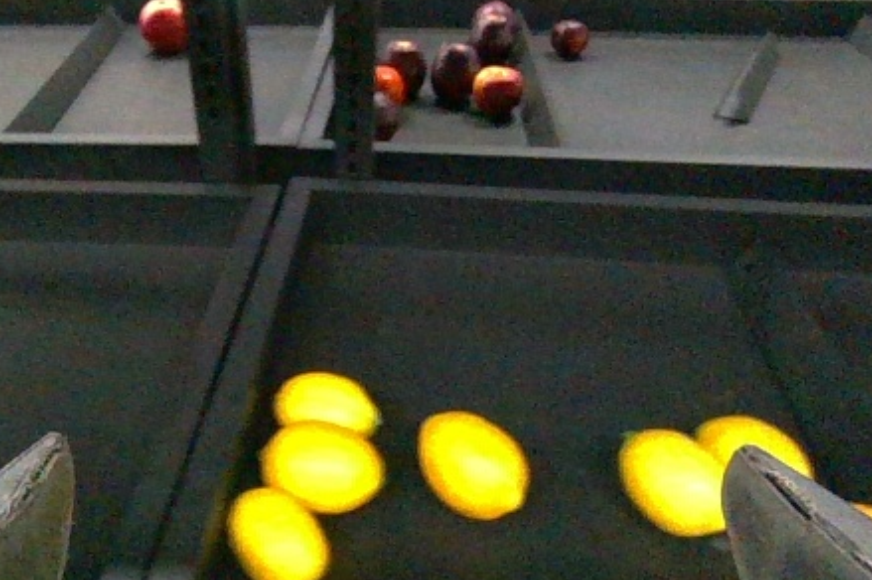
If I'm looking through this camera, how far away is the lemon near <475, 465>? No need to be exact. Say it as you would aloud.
Five hundred sixty-seven millimetres.
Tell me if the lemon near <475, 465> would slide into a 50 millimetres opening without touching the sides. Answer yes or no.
No.
